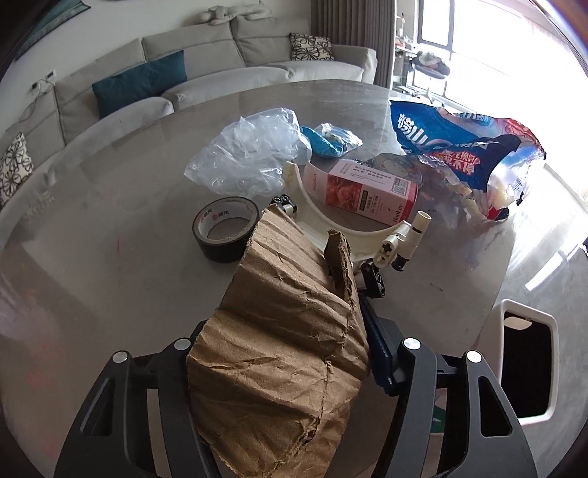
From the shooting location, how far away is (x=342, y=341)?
2.86 inches

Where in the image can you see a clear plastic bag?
[254,150]

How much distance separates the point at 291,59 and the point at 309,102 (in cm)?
170.7

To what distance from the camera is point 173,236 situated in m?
0.165

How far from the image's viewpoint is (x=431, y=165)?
0.189 m

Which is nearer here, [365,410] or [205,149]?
[365,410]

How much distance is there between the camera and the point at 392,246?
0.321ft

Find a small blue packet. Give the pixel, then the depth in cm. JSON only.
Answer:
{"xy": [326, 143], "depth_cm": 21.8}

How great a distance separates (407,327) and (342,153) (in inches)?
7.52

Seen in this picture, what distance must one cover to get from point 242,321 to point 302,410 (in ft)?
0.115

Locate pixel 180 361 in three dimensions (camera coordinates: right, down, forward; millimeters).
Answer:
(-40, 41, 64)

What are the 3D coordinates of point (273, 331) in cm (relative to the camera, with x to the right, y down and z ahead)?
(-0.7, 2.8, 7.1)

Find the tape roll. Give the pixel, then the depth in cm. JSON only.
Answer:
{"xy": [226, 228], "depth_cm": 17.0}

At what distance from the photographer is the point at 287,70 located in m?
1.136

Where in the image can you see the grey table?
(92, 276)

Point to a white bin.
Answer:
[525,360]

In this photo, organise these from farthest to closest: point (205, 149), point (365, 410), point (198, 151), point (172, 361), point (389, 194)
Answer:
point (198, 151), point (205, 149), point (389, 194), point (365, 410), point (172, 361)

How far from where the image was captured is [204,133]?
0.308 m

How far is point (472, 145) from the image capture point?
13.4cm

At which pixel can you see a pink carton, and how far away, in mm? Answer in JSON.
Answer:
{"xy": [367, 191], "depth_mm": 155}

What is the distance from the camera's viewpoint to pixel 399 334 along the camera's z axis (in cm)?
8.3

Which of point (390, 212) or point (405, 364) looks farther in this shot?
point (390, 212)

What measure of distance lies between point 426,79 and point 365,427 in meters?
4.090
